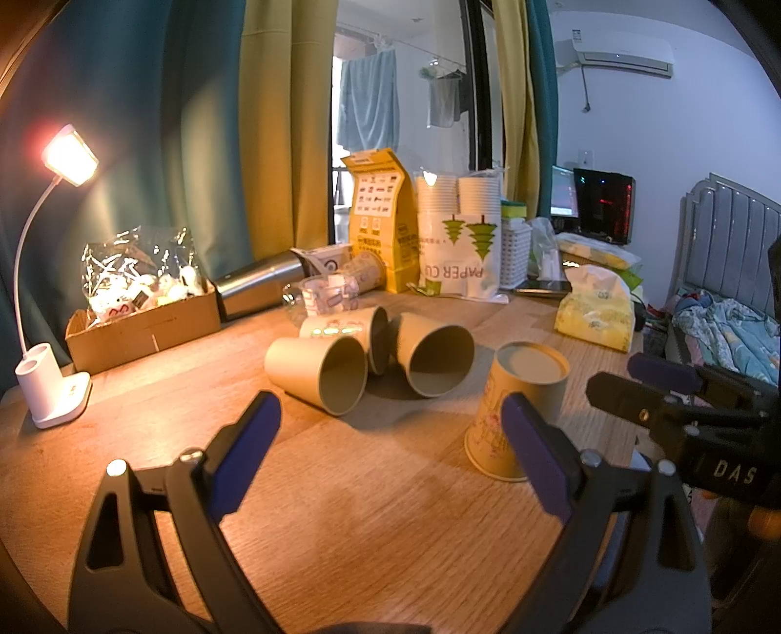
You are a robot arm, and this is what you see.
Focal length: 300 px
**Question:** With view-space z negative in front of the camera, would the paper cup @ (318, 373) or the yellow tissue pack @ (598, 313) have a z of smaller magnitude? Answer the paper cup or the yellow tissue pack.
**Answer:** the paper cup

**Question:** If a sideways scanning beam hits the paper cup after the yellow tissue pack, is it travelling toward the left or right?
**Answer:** left

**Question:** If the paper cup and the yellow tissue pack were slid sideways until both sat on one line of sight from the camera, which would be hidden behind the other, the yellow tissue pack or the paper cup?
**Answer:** the yellow tissue pack

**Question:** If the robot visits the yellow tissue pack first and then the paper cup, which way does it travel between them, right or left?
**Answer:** left

